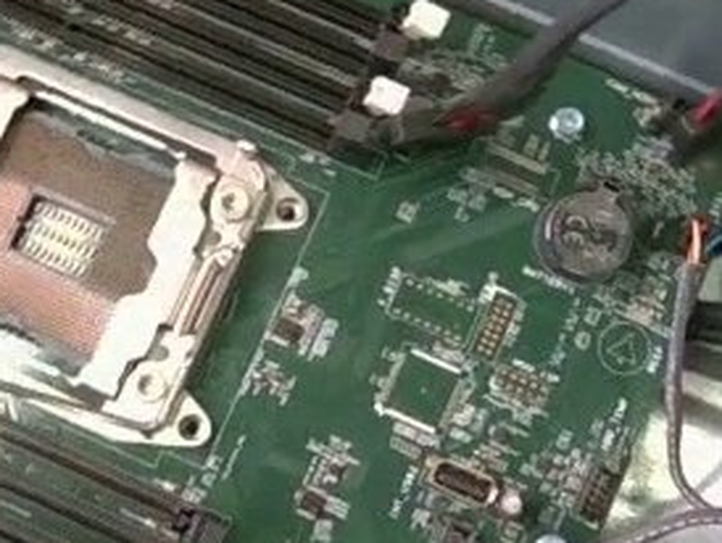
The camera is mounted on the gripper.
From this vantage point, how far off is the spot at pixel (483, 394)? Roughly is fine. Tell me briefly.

0.24 m, roughly.

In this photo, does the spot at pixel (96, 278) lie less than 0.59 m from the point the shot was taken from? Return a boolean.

true

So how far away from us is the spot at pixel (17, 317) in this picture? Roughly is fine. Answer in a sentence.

It's 0.24 m away.

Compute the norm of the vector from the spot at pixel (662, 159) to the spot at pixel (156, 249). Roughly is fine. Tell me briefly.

About 0.12 m apart.

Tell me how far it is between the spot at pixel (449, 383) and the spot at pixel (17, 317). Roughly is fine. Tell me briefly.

About 0.10 m, straight-line.

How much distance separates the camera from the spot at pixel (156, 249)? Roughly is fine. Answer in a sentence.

The camera is 0.24 m from the spot at pixel (156, 249).

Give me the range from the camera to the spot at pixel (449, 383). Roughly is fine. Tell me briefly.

Maybe 0.24 m.

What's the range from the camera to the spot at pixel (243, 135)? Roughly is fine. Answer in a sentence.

I'd say 0.25 m.

